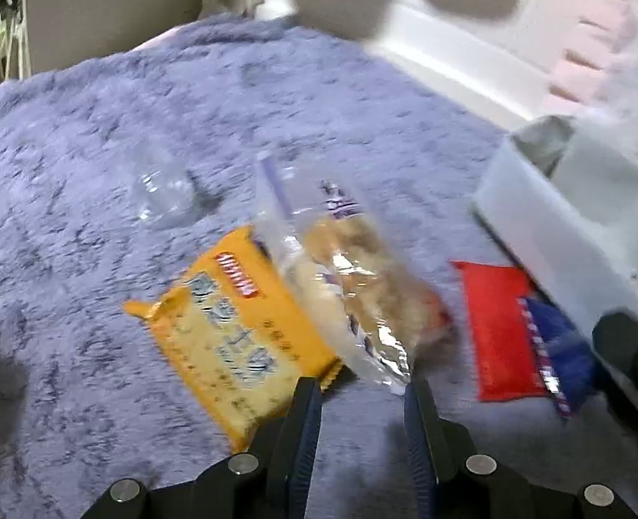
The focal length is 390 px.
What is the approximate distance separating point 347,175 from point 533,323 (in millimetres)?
182

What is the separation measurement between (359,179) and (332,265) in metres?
0.162

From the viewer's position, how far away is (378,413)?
0.633 ft

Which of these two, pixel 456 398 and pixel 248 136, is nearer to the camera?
pixel 456 398

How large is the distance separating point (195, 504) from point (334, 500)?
0.119 meters

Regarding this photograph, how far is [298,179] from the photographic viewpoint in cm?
17.4

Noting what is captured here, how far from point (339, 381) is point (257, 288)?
0.221 feet

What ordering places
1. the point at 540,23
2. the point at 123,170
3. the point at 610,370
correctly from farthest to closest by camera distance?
the point at 540,23 > the point at 123,170 > the point at 610,370

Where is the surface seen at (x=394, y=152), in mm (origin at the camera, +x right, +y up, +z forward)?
(67, 98, 343)

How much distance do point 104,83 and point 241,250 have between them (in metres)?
0.297

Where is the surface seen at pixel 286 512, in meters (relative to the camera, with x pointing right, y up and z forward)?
(-0.008, -0.050, 0.066)

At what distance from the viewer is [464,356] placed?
0.734ft

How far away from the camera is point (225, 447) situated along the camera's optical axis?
0.169 metres

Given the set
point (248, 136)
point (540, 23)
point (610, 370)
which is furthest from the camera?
point (540, 23)

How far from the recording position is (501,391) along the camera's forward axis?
0.203m

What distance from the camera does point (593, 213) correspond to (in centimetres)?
29.1

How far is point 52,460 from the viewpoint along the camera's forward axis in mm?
141

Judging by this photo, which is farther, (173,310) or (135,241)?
(135,241)

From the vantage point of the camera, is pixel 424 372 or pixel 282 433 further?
pixel 424 372

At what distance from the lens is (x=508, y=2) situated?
365 millimetres

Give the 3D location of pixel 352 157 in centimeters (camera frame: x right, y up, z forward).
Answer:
(2.7, 8.7, 32.7)

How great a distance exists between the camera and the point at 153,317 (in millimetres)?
175

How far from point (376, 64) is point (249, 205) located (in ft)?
0.998
